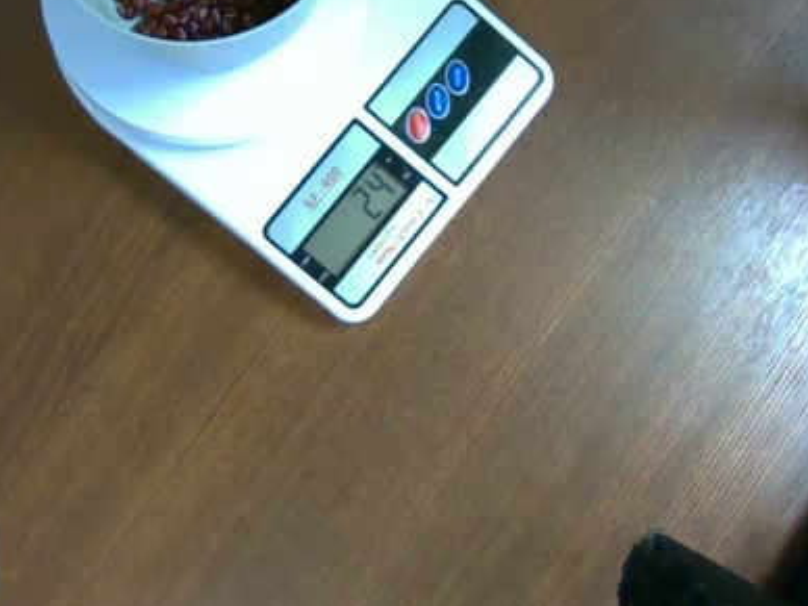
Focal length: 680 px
**Question:** Is the target, the red button, left or right of where the fingers are? Tell me briefly.
**Answer:** right

**Question:** What's the planar correction from the current tool axis to the scale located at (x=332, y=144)? Tell me briefly.
**Answer:** Approximately 0.6 cm right and 1.2 cm up.

**Question:** Is the bowl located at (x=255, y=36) within a radius of 40 cm around the gripper fingertips?
**Answer:** yes

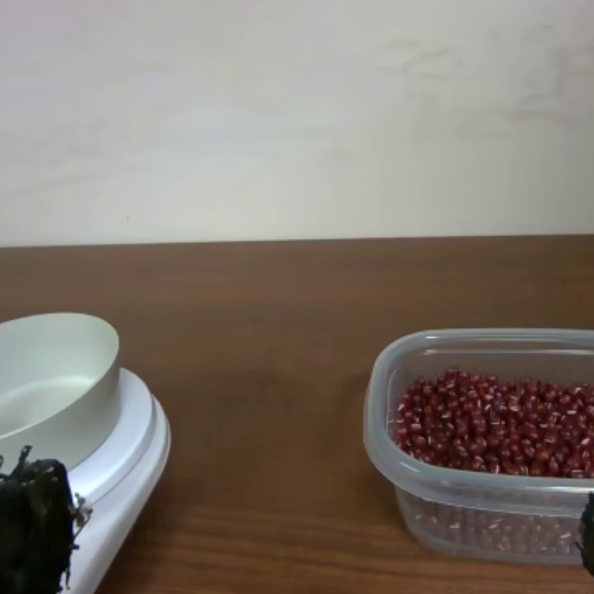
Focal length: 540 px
**Question:** Is the target, the bowl located at (x=14, y=388), left or right of where the fingers are? Tell me briefly.
**Answer:** left

**Question:** Is the scale located at (x=116, y=476) within a radius of 10 cm around the gripper fingertips?
**Answer:** no

